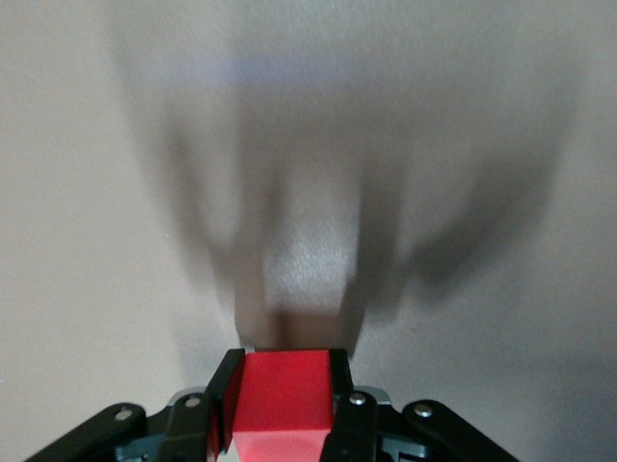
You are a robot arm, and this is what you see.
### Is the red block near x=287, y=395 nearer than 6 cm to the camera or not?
no

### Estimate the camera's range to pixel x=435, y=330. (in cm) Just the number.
15.7

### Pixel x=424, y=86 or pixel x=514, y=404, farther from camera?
pixel x=514, y=404

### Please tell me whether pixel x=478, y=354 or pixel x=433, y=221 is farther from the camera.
pixel x=478, y=354

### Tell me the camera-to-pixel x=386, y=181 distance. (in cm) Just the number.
12.9

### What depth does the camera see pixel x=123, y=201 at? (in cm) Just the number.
14.5

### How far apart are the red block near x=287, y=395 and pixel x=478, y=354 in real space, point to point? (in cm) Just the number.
8.6

